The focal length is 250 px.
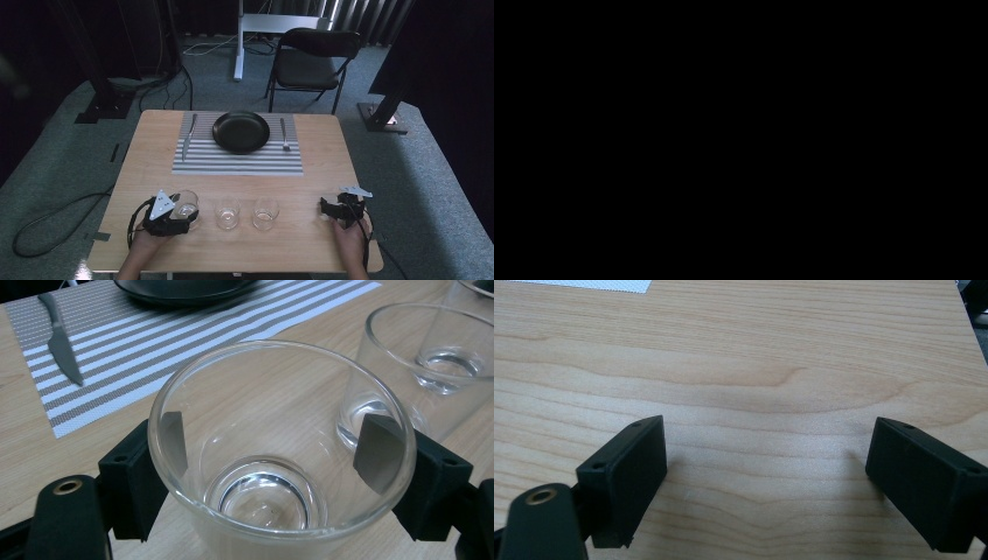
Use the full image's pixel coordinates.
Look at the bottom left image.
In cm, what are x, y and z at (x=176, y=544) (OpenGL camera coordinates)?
(-4.1, -7.2, -14.6)

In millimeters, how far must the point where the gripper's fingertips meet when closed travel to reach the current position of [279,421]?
24

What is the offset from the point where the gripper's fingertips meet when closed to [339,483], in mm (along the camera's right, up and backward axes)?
(33, -22, -2)

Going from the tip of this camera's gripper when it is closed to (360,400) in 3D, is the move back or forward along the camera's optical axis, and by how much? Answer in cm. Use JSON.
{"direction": "back", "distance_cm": 1.8}

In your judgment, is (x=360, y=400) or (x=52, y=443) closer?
(x=360, y=400)

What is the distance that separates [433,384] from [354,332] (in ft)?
0.629

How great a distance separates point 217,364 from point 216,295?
0.233 meters

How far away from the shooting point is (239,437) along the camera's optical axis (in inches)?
5.57

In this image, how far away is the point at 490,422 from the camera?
0.198m

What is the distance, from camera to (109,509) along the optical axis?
0.068 meters

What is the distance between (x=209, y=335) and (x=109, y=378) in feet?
0.374

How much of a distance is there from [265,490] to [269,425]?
1.65 inches

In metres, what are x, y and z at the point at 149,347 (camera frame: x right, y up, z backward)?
(-0.106, 0.080, -0.274)

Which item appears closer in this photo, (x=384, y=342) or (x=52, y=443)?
(x=384, y=342)

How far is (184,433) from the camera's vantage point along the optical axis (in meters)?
0.102

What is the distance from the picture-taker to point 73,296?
0.360 metres

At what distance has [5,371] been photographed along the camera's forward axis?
0.253m

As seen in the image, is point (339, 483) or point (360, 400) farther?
point (339, 483)

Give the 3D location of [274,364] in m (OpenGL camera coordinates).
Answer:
(0.012, 0.025, -0.113)

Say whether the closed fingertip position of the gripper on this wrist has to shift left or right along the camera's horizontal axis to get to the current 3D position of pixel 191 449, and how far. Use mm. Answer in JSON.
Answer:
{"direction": "left", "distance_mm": 35}

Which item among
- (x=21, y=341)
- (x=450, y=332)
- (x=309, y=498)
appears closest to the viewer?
(x=309, y=498)

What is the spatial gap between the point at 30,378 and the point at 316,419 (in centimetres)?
27.6

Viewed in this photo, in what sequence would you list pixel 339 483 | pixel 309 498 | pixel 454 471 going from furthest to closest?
pixel 309 498, pixel 339 483, pixel 454 471

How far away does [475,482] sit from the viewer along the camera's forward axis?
0.547 ft

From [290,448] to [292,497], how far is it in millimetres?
29

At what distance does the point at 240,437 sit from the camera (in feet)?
0.465

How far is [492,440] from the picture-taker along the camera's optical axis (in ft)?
0.617
